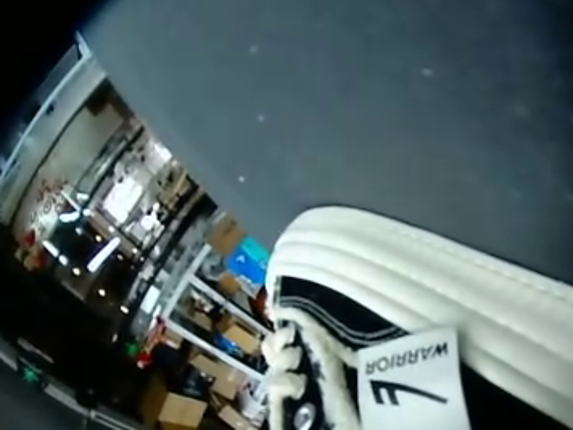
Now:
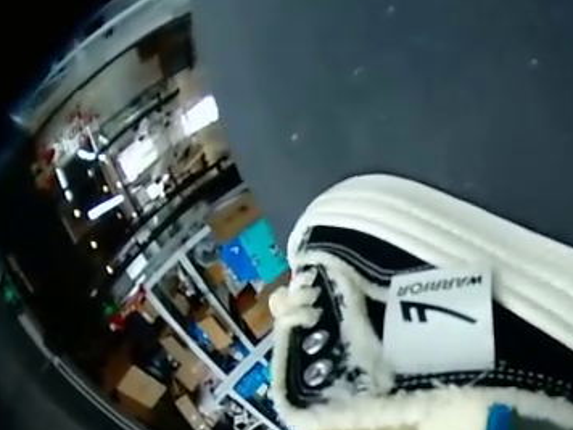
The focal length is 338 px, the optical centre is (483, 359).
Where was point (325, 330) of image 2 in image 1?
[312, 404]
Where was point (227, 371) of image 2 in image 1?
[263, 371]
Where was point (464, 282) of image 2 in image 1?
[429, 353]
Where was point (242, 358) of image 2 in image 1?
hidden
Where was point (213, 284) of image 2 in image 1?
[229, 293]
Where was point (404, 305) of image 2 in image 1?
[374, 385]
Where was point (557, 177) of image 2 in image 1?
[508, 211]
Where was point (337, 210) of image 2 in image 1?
[300, 258]
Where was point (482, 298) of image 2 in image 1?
[450, 372]
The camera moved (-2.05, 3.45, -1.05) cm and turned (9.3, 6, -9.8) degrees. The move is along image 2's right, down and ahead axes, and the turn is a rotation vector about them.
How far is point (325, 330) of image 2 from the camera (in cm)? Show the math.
Same point in image 1: (312, 404)
Lens distortion: too large to triangulate
Estimated depth ≈ 11.7 cm
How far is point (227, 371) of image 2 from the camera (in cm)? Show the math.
Same point in image 1: (263, 371)
Lens distortion: too large to triangulate
Estimated depth ≈ 255.1 cm
